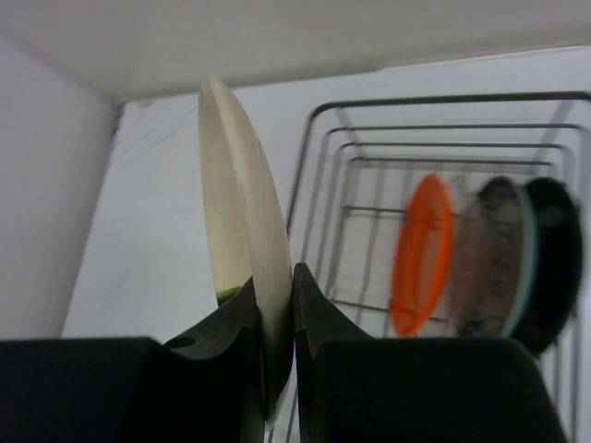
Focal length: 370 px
### How far does the camera sit from the surface at column 129, row 203? (Unit: centimeters) Roughly is fine. Just the number.
61

### how far away is the surface at column 84, row 287 from the camera in this shot
(Unit: centimeters) Roughly is fine. Just the number.
60

### Along the viewing direction, how far away is the surface at column 397, row 66? (Unit: centimeters) Roughly is fine. Just the number.
47

### camera to the surface at column 88, row 161 distance pls
(Unit: centimeters) Roughly is fine. Just the number.
67

### Work out how far the surface at column 351, row 192 is from the camera's viewpoint. (Unit: centimeters) Roughly is fine. Just the number.
45

### Which one is more distant from the lens: the surface at column 195, row 183 or the surface at column 563, row 377?
surface at column 195, row 183

